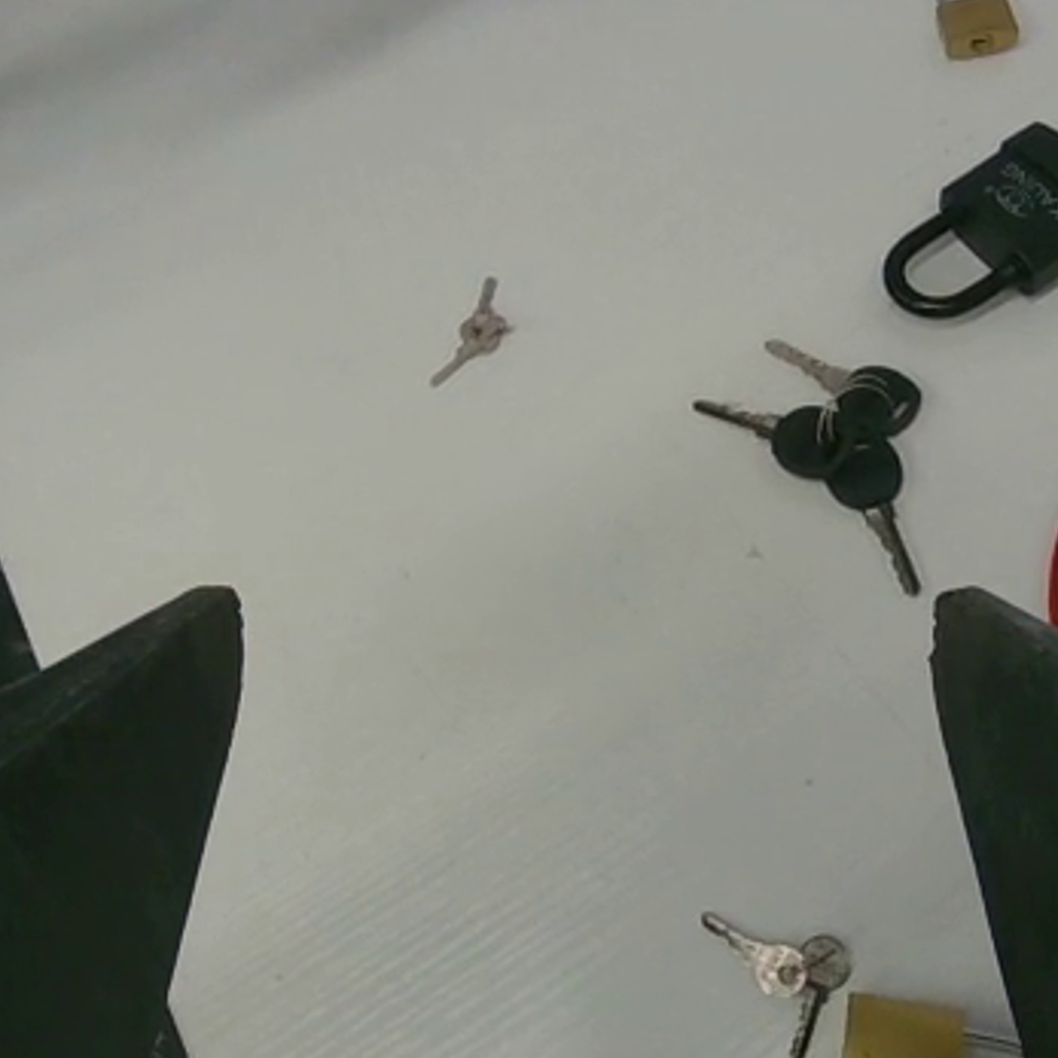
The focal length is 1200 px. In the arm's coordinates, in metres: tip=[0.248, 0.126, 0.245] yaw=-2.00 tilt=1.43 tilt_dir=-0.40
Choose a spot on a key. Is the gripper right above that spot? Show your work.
Key: at (830, 965)
Where the gripper would land: (737, 952)
Offset right in the picture ≈ 0.026 m
Offset up in the picture ≈ -0.004 m
Picture right, in the arm's axes = (cos(yaw), sin(yaw)) = (cos(-2.00), sin(-2.00)) = (-0.416, -0.909)
Picture up, in the arm's axes = (-sin(yaw), cos(yaw)) = (0.909, -0.416)
Move = offset right × picture right + offset up × picture up = 0.026 × (-0.416, -0.909) + (-0.004) × (0.909, -0.416) = (-0.014, -0.022) m
New position = tip + move = (0.248, 0.126) + (-0.014, -0.022) = (0.234, 0.104) m
Length of the move = √((-0.014)² + (-0.022)²) = 0.026 m
Lined up (within 0.02 m)? 0.026 ≥ 0.02, so no
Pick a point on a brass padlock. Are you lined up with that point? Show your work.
Brass padlock: at (980, 25)
Where the gripper would land: (737, 952)
Offset right in the picture ≈ 0.126 m
Offset up in the picture ≈ 0.362 m
Picture right, in the arm's axes = (cos(yaw), sin(yaw)) = (cos(-2.00), sin(-2.00)) = (-0.416, -0.909)
Picture up, in the arm's axes = (-sin(yaw), cos(yaw)) = (0.909, -0.416)
Move = offset right × picture right + offset up × picture up = 0.126 × (-0.416, -0.909) + 0.362 × (0.909, -0.416) = (0.277, -0.265) m
New position = tip + move = (0.248, 0.126) + (0.277, -0.265) = (0.525, -0.139) m
Length of the move = √(0.277² + (-0.265)²) = 0.383 m
Lined up (within 0.02 m)? 0.383 ≥ 0.02, so no
